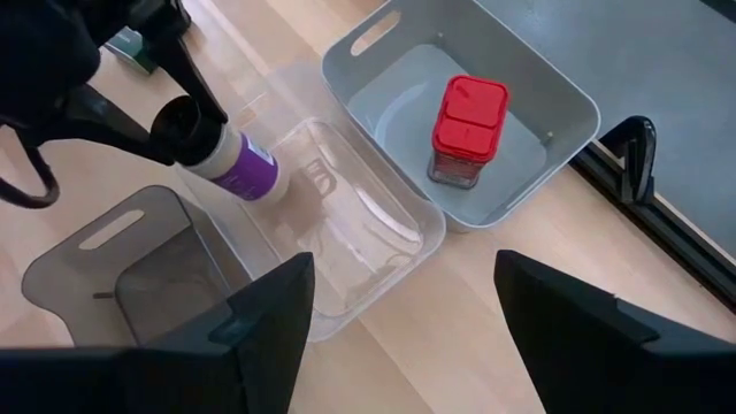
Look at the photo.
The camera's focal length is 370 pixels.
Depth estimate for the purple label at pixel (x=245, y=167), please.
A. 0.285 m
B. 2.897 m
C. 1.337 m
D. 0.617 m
A
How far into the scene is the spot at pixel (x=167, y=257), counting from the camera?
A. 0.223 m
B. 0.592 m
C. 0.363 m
C
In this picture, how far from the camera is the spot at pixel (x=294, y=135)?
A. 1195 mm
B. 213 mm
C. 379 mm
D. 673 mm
C
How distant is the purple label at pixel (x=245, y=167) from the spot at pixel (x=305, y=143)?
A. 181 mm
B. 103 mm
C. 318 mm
B
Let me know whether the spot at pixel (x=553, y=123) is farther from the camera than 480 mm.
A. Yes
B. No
B
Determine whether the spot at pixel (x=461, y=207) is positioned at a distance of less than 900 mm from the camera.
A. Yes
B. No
A
